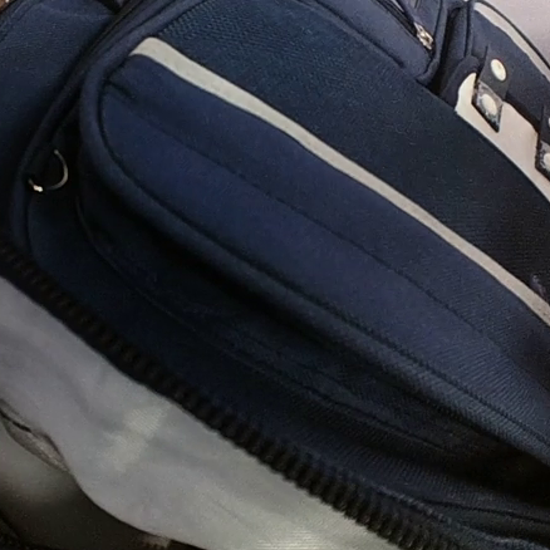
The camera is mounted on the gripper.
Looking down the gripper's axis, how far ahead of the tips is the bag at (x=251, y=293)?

14 millimeters.

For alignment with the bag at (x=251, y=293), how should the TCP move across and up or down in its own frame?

3 millimeters right, 49 millimeters up.

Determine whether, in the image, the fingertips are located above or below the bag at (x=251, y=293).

Below.

